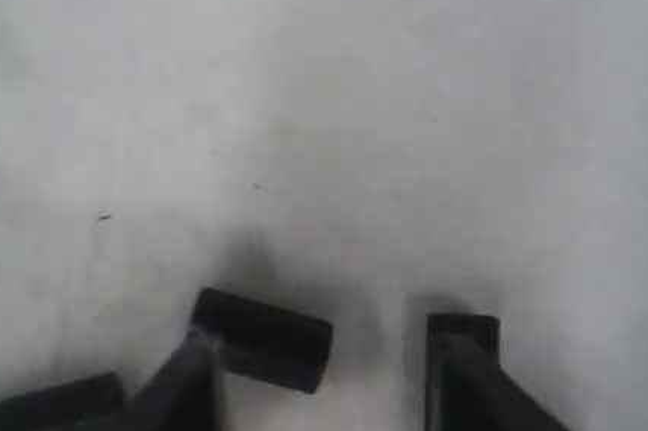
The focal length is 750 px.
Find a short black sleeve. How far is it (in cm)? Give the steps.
Position in the image: (264, 342)
Edges: (191, 321), (328, 360)
Size in the image = √((328 − 191)² + (360 − 321)²) = 142 px
Actual size ≈ 3.3 cm
Depth = focal length × actual size / size in the image = 750 × 3.3 / 142 = 17.4 cm
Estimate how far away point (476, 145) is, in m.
0.209
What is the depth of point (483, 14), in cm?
21.9
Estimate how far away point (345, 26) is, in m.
0.212
